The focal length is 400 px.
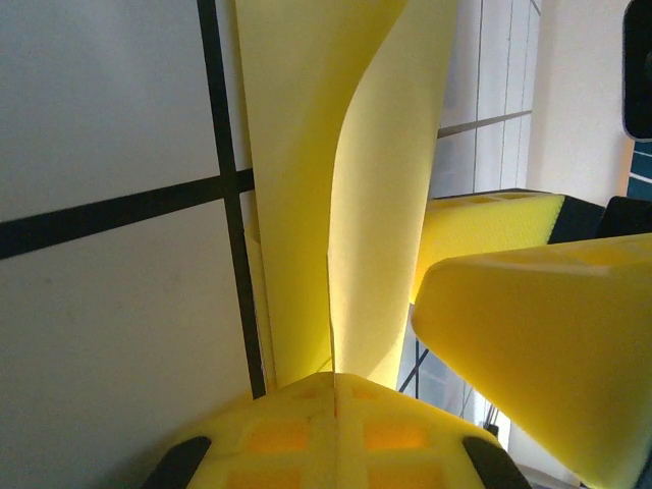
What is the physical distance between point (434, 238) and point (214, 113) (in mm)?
76

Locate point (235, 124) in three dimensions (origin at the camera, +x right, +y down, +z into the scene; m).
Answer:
(-0.016, -0.022, 0.072)

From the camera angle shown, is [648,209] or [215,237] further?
[648,209]

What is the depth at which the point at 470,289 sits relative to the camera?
0.068m

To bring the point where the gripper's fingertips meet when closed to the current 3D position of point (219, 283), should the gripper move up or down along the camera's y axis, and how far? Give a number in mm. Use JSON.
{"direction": "up", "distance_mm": 27}

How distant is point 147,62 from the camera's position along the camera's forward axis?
0.185 feet

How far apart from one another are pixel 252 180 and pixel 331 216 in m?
0.020

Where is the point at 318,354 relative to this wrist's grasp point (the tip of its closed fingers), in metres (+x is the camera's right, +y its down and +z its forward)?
(-0.003, -0.006, 0.013)

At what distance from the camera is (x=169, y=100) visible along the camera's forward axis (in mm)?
60

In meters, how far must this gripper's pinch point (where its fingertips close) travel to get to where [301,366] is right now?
0.010

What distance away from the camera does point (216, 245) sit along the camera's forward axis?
7.1 centimetres

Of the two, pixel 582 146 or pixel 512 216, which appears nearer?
pixel 512 216

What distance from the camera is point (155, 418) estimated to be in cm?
6.4

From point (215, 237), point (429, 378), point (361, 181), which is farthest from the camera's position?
point (429, 378)

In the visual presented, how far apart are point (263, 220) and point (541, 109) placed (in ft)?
1.788

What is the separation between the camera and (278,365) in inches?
3.61

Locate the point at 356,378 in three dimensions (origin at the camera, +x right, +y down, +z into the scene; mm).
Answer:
(7, 28, 87)

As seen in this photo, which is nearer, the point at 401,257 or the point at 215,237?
the point at 215,237

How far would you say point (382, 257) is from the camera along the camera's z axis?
10.1cm

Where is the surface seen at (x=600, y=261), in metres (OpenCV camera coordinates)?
(0.044, 0.002, 0.063)

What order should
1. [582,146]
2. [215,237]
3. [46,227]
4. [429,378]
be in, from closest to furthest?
[46,227] → [215,237] → [429,378] → [582,146]

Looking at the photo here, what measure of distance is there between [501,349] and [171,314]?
0.053 meters

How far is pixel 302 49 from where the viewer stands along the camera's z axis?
8.5cm

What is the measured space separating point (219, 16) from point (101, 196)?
36 mm

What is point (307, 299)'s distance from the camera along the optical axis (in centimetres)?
9.8

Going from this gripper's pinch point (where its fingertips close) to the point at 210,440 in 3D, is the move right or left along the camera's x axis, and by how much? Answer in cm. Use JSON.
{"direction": "left", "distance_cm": 1.9}

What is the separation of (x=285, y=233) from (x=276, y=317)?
18 mm
